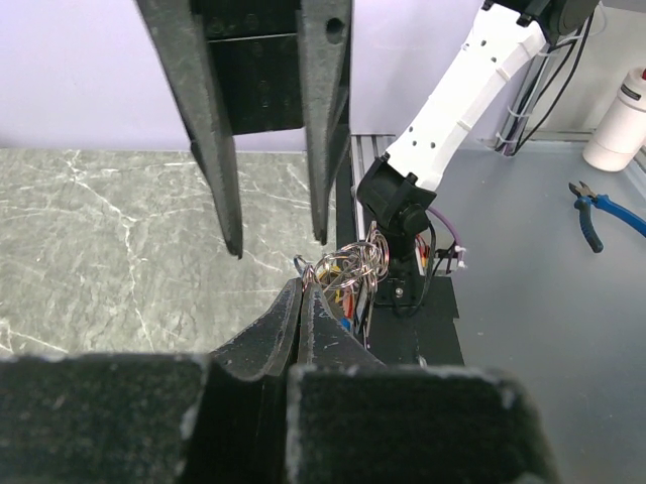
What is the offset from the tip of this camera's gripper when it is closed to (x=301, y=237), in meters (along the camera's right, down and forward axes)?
(-0.025, -0.028, 0.454)

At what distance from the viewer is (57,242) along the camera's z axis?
1.930 feet

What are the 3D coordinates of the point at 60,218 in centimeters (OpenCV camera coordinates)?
(-41.6, -4.2, 62.1)

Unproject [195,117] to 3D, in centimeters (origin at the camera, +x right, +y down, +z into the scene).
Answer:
(-4.7, -4.7, 14.5)

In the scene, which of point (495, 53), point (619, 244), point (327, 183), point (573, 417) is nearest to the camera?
point (327, 183)

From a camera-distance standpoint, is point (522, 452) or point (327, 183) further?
point (327, 183)

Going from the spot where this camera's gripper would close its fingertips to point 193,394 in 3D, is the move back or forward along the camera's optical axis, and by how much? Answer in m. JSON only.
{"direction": "back", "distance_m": 0.116}

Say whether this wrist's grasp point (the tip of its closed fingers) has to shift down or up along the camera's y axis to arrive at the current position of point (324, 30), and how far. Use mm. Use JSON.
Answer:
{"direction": "up", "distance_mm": 95}

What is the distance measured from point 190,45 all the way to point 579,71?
0.851 m

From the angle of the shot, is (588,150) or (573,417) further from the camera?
(588,150)

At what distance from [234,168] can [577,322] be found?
0.525 metres

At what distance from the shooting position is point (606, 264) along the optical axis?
575mm

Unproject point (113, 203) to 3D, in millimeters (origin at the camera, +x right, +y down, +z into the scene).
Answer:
(-343, -68, 646)

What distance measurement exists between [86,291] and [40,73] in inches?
16.69

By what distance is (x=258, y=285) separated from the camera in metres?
0.544

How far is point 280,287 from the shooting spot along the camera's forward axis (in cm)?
54.3

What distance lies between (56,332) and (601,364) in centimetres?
67.4

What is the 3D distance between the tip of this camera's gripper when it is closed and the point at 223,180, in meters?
0.052

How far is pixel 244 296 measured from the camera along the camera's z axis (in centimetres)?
53.2

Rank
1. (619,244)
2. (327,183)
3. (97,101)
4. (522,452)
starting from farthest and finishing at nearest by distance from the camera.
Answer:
(97,101)
(619,244)
(327,183)
(522,452)

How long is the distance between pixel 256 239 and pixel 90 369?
0.572 meters

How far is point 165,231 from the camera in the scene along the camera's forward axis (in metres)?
0.608

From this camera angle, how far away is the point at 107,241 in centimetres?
59.2

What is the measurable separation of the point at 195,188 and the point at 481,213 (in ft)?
1.573

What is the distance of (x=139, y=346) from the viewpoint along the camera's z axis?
1.581ft

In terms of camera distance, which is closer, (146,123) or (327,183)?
(327,183)

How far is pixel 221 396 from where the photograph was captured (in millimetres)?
41
